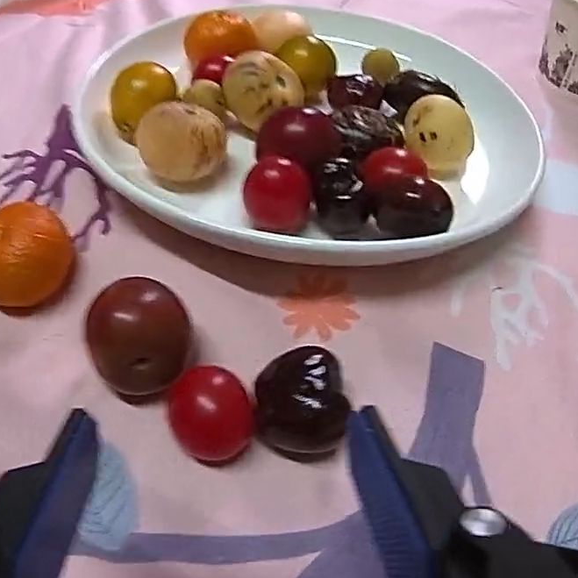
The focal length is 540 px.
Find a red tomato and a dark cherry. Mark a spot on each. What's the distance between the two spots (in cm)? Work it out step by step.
Red tomato: at (210, 407), depth ≈ 16.6 cm
Dark cherry: at (303, 407), depth ≈ 16.5 cm
Offset in the image plane ≈ 2.9 cm
Depth offset = 16.6 − 16.5 = 0.1 cm
Distance = √(offset in the image plane² + depth offset²) = √(2.9² + 0.1²) = 2.9 cm
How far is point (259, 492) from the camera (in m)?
0.168
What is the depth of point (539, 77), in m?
0.347
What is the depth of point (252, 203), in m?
0.224
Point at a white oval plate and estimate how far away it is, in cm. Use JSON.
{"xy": [503, 174], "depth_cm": 24.9}
